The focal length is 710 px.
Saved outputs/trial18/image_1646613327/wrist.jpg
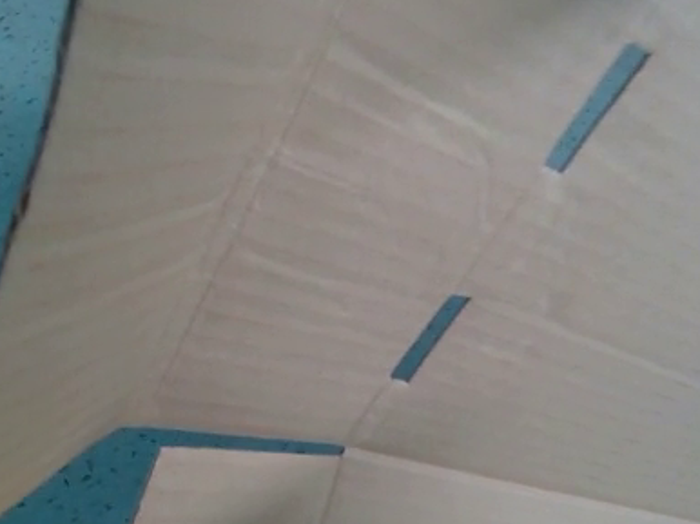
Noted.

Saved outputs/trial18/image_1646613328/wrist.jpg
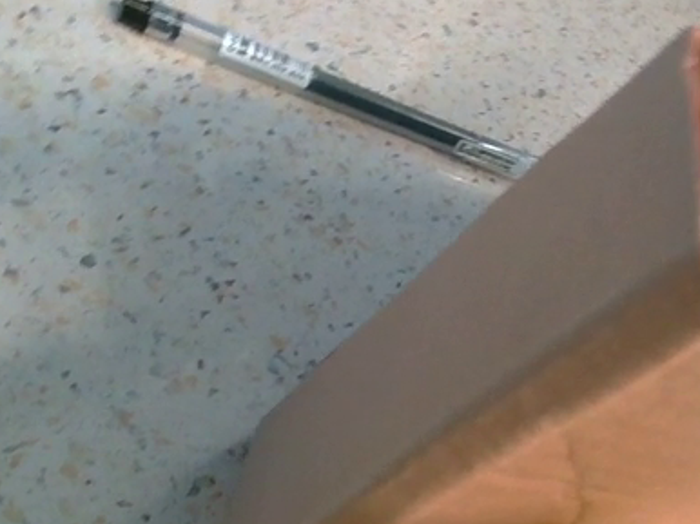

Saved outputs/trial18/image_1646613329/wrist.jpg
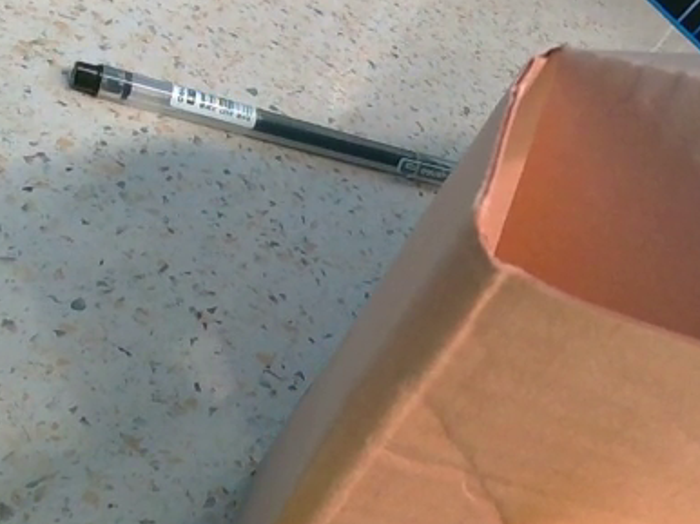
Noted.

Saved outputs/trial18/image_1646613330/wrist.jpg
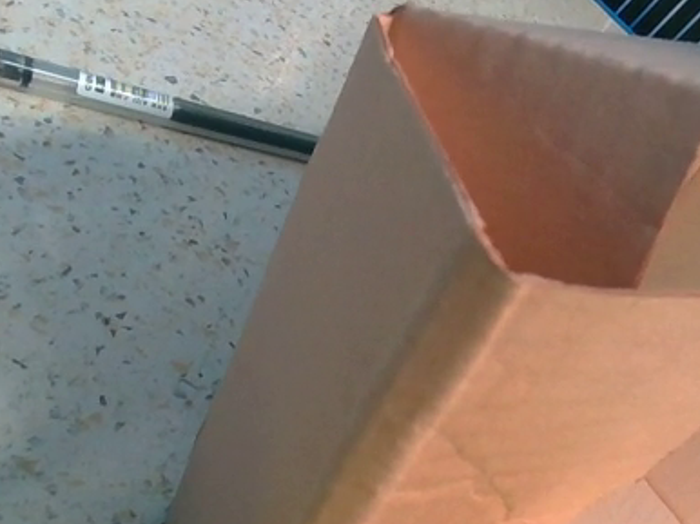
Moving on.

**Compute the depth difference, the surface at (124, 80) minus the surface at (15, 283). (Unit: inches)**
~2.5in

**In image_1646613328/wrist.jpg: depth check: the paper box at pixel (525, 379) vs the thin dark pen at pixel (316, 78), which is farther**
The thin dark pen

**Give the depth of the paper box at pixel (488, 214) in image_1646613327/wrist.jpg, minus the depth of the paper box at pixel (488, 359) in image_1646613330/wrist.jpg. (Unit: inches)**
1.7in

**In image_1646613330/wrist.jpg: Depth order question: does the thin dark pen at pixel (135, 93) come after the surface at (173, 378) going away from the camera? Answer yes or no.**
Yes

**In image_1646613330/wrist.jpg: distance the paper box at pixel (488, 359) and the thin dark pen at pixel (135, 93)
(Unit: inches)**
~6.5in

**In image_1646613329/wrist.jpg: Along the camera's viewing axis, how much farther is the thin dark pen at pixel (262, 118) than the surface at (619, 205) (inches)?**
~5.0in

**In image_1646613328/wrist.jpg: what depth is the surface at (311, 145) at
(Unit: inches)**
~7.9in

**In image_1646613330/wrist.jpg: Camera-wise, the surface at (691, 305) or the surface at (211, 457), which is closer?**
The surface at (691, 305)

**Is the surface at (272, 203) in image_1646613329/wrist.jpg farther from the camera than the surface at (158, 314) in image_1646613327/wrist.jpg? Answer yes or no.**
Yes

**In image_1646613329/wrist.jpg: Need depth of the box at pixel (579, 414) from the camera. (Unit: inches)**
~2.8in

